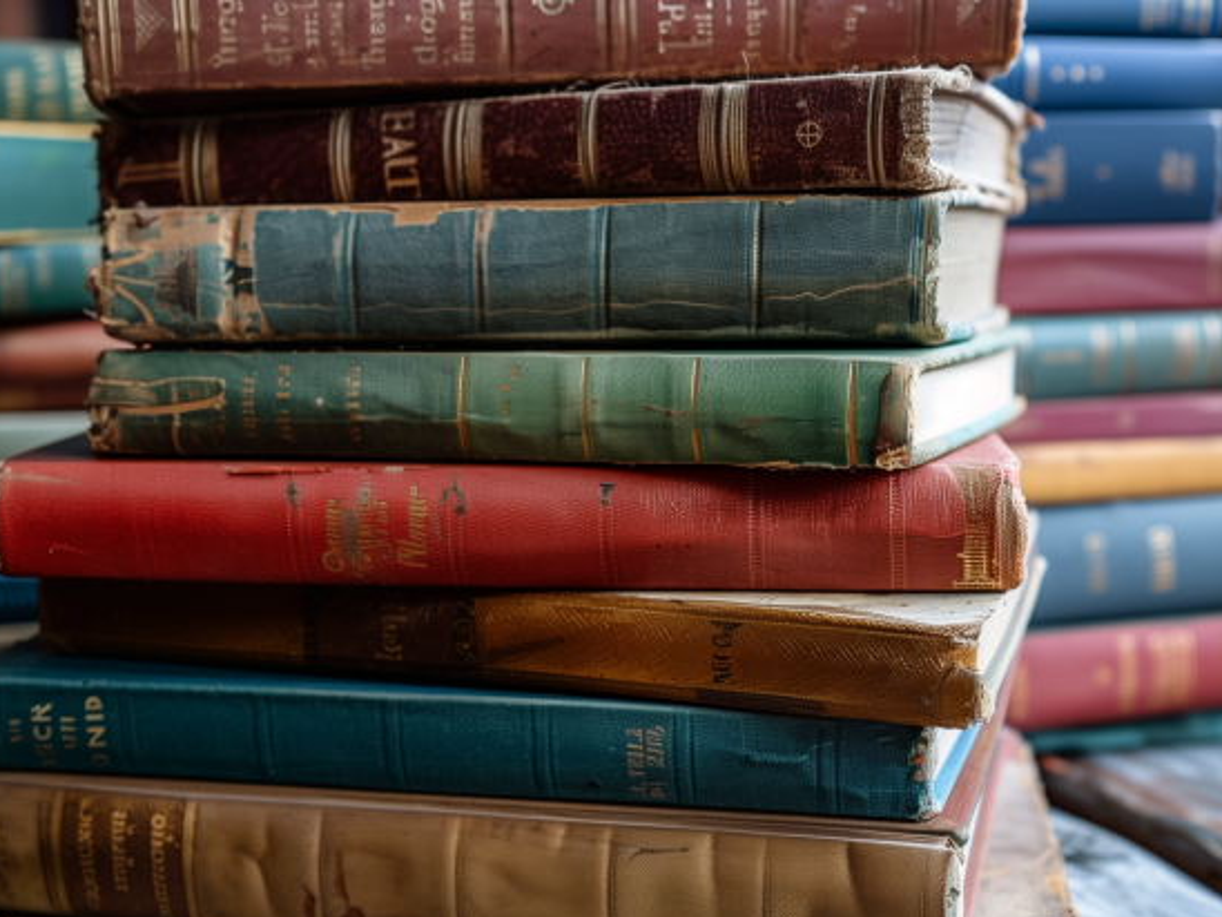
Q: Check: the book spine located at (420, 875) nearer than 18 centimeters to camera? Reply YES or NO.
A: NO.
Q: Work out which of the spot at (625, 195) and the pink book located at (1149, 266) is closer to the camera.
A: The nearer one is the spot at (625, 195).
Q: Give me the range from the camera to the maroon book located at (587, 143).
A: Roughly 38.2 centimeters from the viewpoint.
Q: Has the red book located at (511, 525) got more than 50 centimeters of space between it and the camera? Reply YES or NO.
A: NO.
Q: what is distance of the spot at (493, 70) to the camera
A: The spot at (493, 70) sits about 38.7 centimeters away.
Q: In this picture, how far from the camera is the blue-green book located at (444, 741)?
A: The camera is 39.0 centimeters from the blue-green book located at (444, 741).
